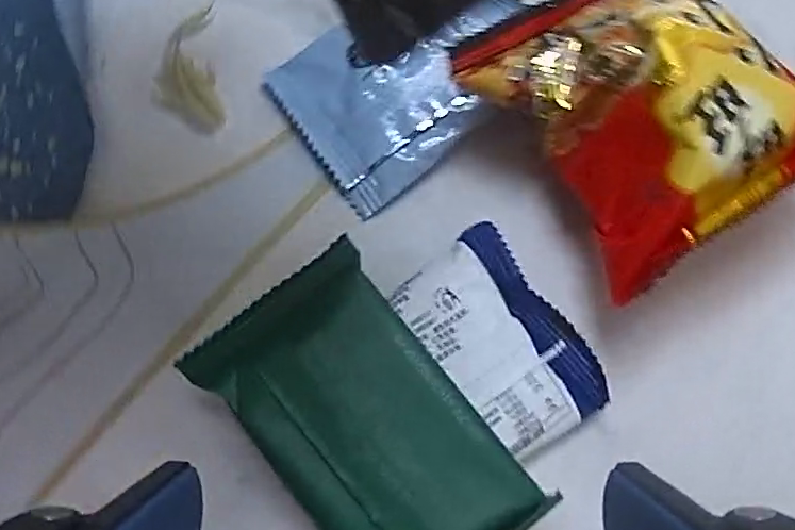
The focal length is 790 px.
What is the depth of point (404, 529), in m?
0.184
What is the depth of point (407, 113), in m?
0.242
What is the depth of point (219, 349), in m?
0.191
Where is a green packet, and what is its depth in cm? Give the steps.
Location: (348, 409)
Edges: (294, 496), (445, 375)
Apparent size = sqrt((445 - 294)**2 + (496 - 375)**2) = 193 px
Real size ~ 4.7 cm
Depth = focal length * real size / apparent size = 790 * 4.7 / 193 = 19.2 cm
